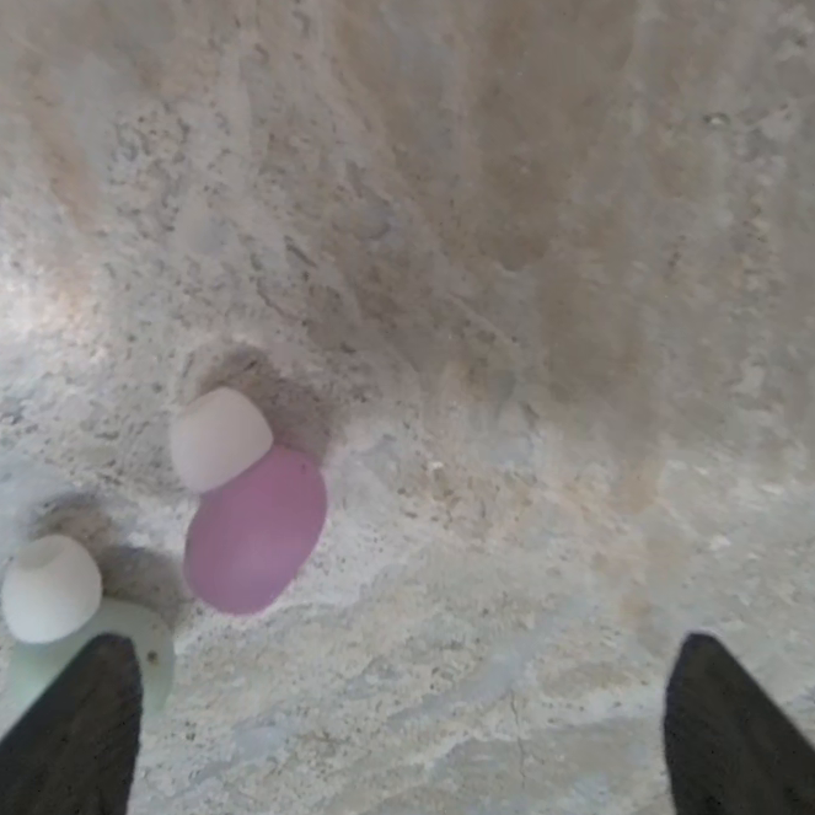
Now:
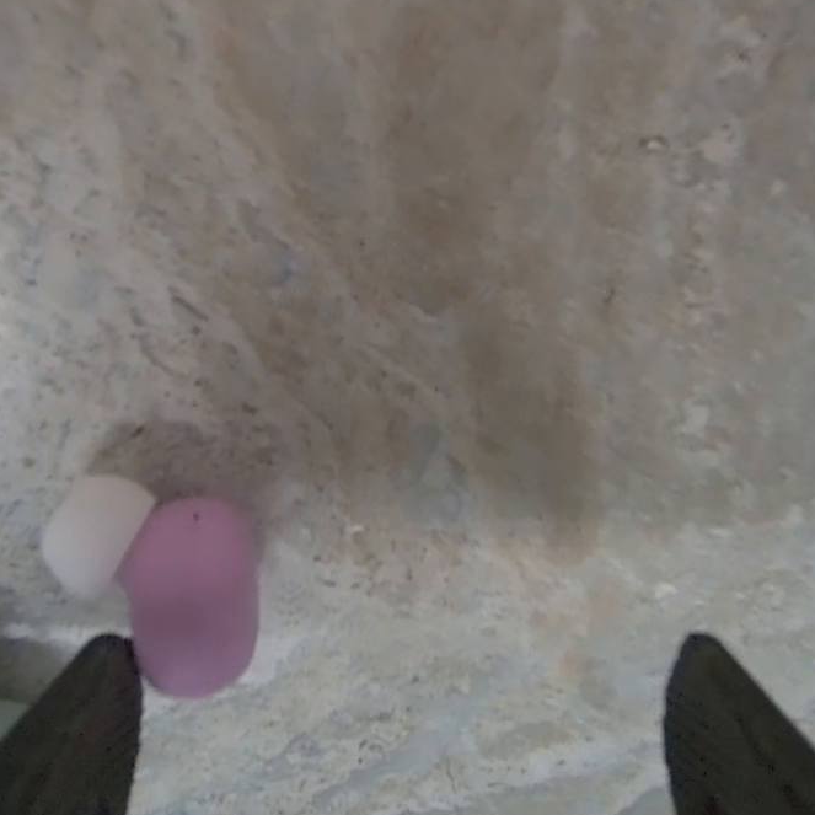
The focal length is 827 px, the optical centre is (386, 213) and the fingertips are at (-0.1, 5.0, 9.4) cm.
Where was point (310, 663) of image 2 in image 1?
[391, 589]
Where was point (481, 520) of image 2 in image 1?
[550, 464]
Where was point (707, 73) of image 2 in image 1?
[767, 57]
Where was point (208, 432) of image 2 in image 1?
[311, 369]
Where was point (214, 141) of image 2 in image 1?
[329, 109]
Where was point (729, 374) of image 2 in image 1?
[784, 337]
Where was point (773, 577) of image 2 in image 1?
out of view
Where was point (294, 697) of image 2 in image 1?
[375, 621]
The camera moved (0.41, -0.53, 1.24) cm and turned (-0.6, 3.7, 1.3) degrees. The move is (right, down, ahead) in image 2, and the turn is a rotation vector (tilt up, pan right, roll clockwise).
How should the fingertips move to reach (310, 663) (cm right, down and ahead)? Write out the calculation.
Match in image 1: (391, 589)
Lens distortion: small
Corrected for the turn = (391, 589) rotated by (0.6, -3.7, -1.3) degrees = (346, 579)
Shift in y = 579 - 663 = -84 px
Pixels from centre = 579 - 213 = 366 px
Depth = (focal length * move down - pixels from centre * move ahead) / shift = (827 * (-0.53) - 366 * 1.24) / (-84) = (-438.31 - 453.84) / (-84) = -892.15 / (-84) = 10.6 cm
Right of the camera ≈ -1.0 cm
Down from the camera ≈ 5.4 cm
From the fingertips = (right, down, depth) - fingertips = (-1.0, 5.4, 10.6) - (-0.1, 5.0, 9.4) = (-0.9, 0.4, 1.2) cm
Is that point where the fingertips would close? maybe
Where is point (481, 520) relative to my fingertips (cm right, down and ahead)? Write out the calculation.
Match in image 1: (550, 464)
Lens distortion: small
Corrected for the turn = (550, 464) rotated by (0.6, -3.7, -1.3) degrees = (500, 449)
Shift in y = 449 - 520 = -71 px
Pixels from centre = 449 - 213 = 236 px
Depth = (focal length * move down - pixels from centre * move ahead) / shift = (827 * (-0.53) - 236 * 1.24) / (-71) = (-438.31 - 292.64) / (-71) = -730.95 / (-71) = 10.3 cm
Right of the camera ≈ 1.2 cm
Down from the camera ≈ 3.6 cm
From the fingertips = (right, down, depth) - fingertips = (1.2, 3.6, 10.3) - (-0.1, 5.0, 9.4) = (1.3, -1.4, 0.9) cm
Is that point where the fingertips would close? maybe
